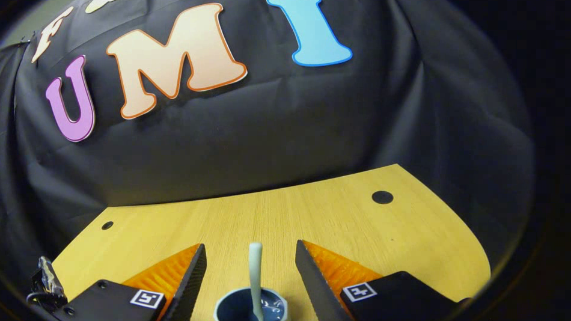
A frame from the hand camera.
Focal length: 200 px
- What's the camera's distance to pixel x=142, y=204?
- roughly 54.4 centimeters
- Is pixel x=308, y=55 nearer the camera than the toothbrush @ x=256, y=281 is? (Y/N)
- N
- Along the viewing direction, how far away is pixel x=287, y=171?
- roughly 55.4 centimeters
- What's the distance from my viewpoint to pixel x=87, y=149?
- roughly 37.7 centimeters
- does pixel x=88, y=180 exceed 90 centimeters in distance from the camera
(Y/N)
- N
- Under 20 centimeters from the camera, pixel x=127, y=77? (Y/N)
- N
